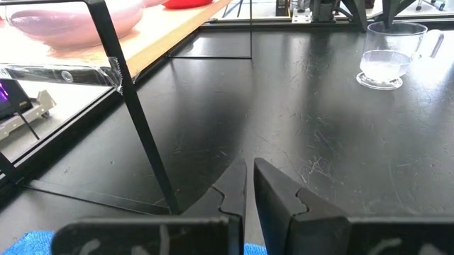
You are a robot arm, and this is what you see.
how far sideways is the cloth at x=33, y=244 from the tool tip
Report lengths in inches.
Close to 6.6 inches to the left.
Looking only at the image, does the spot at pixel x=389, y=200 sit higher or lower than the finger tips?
In the image, the spot at pixel x=389, y=200 appears lower than the finger tips.
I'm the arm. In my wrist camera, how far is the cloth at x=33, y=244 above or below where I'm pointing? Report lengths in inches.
The cloth at x=33, y=244 is 3.7 inches down.
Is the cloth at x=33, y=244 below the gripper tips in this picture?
Yes.
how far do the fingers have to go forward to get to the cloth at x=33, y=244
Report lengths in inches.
About 1.7 inches.
